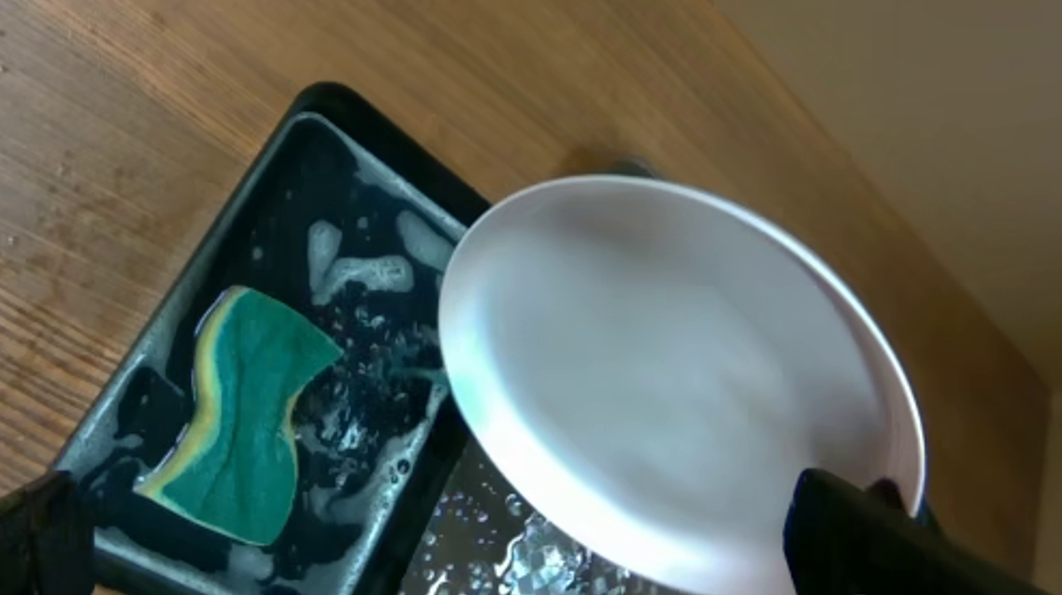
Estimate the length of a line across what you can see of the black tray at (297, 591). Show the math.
Actual size ≈ 19.4 cm
Edge pixels: (166, 297), (444, 482)
Size in the image = √((444 − 166)² + (482 − 297)²) = 334 px
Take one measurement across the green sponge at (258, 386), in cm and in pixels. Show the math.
Actual size ≈ 11.9 cm
Edge pixels: (201, 525), (290, 311)
Size in the image = √((290 − 201)² + (525 − 311)²) = 232 px
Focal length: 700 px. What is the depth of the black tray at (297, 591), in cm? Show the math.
Distance from the camera = focal length × actual size ÷ size in the image = 700 × 19.4 ÷ 334 = 40.7 cm
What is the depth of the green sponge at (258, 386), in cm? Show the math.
Distance from the camera = focal length × actual size ÷ size in the image = 700 × 11.9 ÷ 232 = 35.9 cm
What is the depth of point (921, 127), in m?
0.65
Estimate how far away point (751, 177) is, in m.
0.63
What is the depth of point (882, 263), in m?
0.73
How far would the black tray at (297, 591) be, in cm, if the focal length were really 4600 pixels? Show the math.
Distance from the camera = focal length × actual size ÷ size in the image = 4600 × 19.4 ÷ 334 = 267.2 cm
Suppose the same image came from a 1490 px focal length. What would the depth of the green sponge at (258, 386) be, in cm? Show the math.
Distance from the camera = focal length × actual size ÷ size in the image = 1490 × 11.9 ÷ 232 = 76.4 cm
